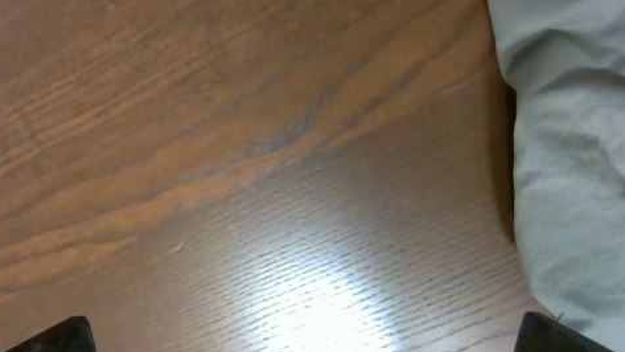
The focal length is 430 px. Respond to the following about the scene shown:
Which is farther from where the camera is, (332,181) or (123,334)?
(123,334)

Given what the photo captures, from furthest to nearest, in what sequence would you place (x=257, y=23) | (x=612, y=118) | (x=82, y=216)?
(x=82, y=216)
(x=257, y=23)
(x=612, y=118)

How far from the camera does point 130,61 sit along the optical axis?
26.1 cm

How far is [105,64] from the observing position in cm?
26.2

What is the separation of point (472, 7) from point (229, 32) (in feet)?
0.454

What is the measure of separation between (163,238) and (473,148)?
0.207 m

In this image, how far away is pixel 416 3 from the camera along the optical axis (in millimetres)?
245

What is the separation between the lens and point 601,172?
0.739 ft

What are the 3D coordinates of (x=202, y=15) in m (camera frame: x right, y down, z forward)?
(-0.064, -0.094, 0.253)

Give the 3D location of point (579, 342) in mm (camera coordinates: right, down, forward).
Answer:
(48, 30, 77)

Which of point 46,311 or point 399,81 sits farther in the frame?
point 46,311

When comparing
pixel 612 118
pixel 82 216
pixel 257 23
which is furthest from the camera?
pixel 82 216

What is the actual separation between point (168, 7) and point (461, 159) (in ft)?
0.644

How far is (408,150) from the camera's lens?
0.262 metres

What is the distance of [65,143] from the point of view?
0.901 ft

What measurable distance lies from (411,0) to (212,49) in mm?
118

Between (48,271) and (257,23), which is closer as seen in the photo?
(257,23)

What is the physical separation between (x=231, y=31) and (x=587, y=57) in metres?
0.190

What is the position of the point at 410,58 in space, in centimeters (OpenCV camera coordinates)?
(5.6, -6.7, 25.1)

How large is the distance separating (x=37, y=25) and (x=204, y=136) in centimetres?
12.1

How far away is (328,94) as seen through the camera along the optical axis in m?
0.258

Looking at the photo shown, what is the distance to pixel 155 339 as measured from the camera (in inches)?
11.86

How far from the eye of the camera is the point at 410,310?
0.928 ft
